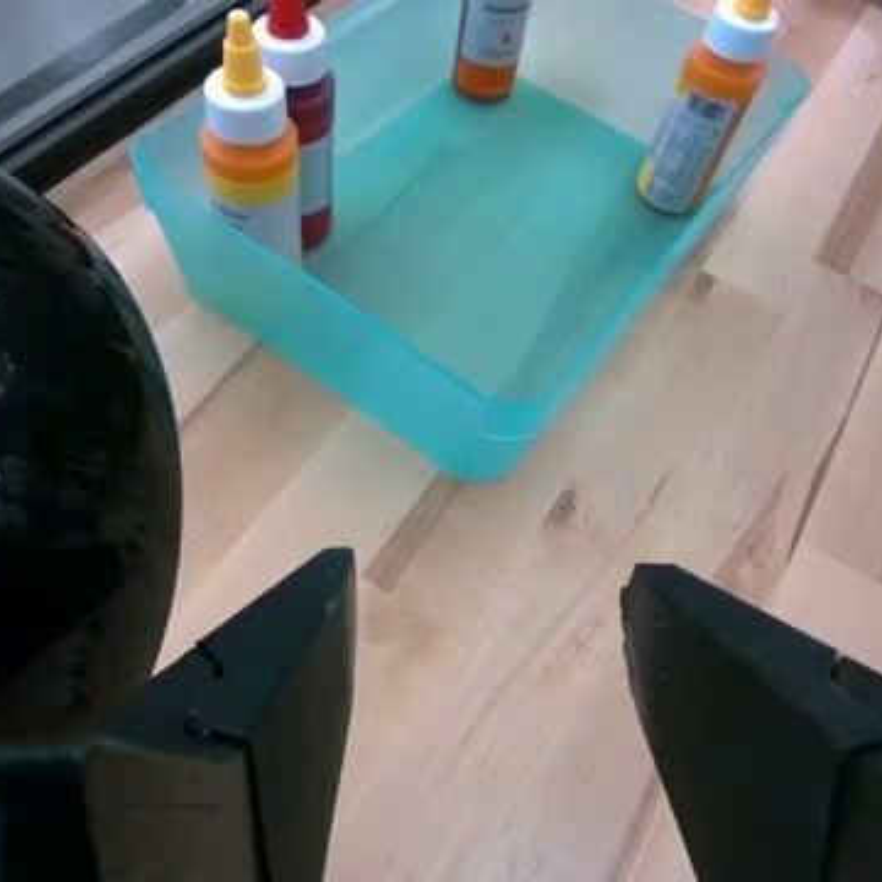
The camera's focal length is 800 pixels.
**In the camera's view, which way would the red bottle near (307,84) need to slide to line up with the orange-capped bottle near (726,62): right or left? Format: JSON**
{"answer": "right"}

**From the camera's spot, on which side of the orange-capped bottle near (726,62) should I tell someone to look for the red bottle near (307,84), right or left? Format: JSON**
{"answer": "left"}

